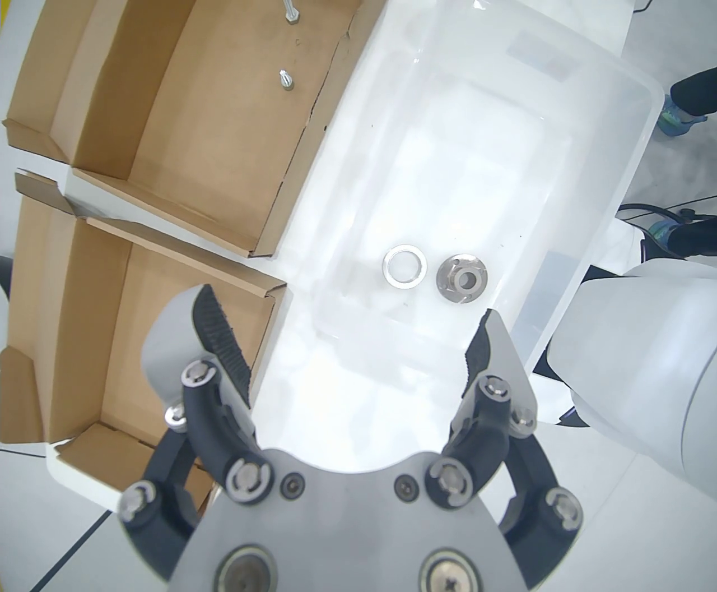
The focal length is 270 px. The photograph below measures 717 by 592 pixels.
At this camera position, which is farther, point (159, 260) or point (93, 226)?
point (159, 260)

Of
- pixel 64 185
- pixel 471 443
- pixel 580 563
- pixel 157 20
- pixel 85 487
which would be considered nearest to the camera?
pixel 471 443

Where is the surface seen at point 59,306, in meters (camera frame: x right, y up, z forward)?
(-0.329, -0.008, 0.281)

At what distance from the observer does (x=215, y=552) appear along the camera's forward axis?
0.05 meters

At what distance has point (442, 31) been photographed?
0.27 m

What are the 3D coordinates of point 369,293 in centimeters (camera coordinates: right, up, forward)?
(2.5, 0.7, 32.1)

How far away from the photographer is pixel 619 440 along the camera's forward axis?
28.1cm

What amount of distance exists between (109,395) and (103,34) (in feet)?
1.43

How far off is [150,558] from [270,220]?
0.24 m

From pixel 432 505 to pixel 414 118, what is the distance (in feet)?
1.11

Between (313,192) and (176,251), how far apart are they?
15.7 cm

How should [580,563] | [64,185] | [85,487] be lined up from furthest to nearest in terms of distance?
[580,563]
[85,487]
[64,185]

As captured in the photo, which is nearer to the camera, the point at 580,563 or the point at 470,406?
the point at 470,406

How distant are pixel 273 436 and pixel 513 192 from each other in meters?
0.42

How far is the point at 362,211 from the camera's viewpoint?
1.002ft

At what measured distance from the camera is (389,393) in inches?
13.41

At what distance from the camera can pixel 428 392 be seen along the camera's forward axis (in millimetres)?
338

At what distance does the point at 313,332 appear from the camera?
332mm

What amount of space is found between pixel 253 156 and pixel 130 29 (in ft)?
0.55

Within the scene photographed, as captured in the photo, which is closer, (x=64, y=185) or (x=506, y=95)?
(x=506, y=95)

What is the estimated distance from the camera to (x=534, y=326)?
311 mm

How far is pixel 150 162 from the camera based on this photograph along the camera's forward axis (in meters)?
0.31

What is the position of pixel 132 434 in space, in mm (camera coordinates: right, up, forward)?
(-317, -197, 371)
